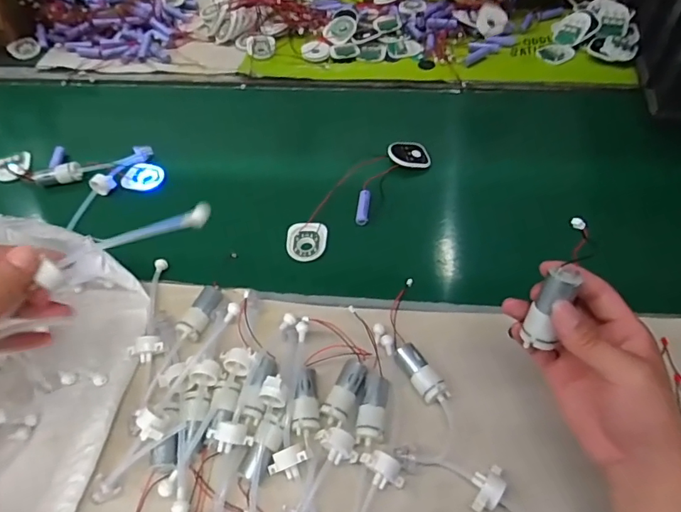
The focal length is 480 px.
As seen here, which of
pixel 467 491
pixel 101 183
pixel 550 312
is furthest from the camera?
pixel 101 183

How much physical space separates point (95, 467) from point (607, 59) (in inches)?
35.10

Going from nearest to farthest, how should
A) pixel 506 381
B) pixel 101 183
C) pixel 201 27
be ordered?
pixel 506 381 → pixel 101 183 → pixel 201 27

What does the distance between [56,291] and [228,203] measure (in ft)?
1.11

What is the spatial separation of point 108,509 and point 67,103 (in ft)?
2.79

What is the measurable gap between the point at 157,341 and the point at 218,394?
0.303ft

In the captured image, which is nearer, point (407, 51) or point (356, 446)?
point (356, 446)

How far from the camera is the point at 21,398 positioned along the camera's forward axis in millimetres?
500

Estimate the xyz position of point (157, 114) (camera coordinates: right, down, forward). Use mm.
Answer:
(-359, -278, 934)

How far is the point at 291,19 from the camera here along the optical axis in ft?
2.94

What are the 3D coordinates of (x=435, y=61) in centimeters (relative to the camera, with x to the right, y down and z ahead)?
(16.1, -32.8, 80.1)

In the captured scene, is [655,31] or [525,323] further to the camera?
[655,31]

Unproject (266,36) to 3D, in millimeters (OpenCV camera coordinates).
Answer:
(-135, -400, 866)

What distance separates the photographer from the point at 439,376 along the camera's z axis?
1.538 feet

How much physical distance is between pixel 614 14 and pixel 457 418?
0.74 meters

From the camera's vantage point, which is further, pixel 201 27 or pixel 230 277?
pixel 201 27

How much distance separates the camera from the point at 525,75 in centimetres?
76.7

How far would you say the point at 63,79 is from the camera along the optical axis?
0.87m

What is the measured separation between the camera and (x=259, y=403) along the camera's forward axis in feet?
1.48

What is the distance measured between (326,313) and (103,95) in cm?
74.0

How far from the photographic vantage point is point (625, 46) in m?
0.76

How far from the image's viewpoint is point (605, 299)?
348 millimetres

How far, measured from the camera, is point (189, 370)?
45.9 cm
